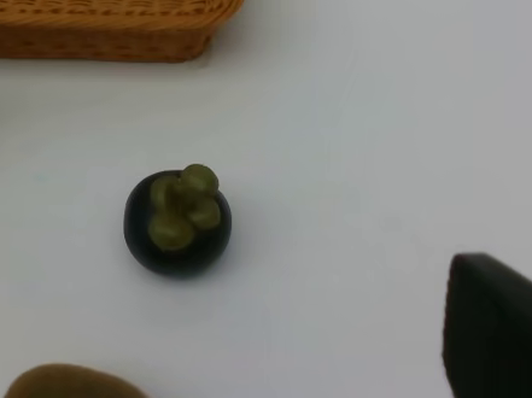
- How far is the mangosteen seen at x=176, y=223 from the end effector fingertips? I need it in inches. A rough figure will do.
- Looks like 11 inches.
